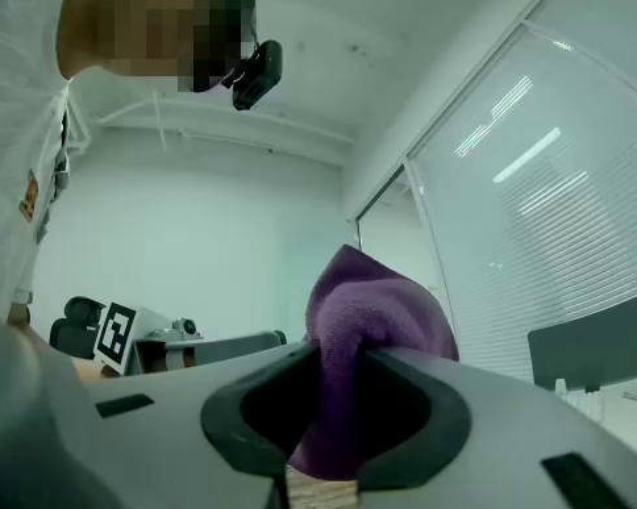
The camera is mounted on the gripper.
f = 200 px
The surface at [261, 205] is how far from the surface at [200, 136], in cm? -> 133.5 centimetres.
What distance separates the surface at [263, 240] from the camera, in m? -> 1.937 metres.
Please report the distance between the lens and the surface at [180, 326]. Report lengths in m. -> 0.193 metres.
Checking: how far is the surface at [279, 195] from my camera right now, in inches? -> 86.6 inches.
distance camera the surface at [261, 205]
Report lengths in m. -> 2.092 metres.
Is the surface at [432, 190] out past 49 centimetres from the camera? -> Yep.
